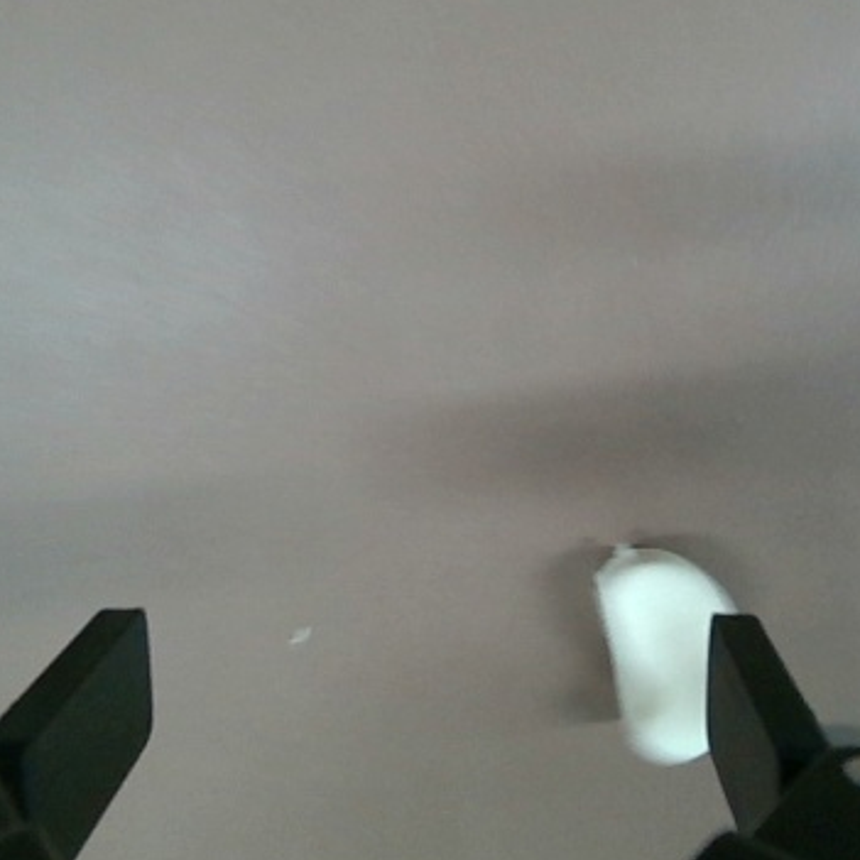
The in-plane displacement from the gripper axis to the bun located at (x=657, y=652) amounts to 6.5cm right and 6.0cm down.
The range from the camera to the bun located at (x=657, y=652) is 30.6cm.
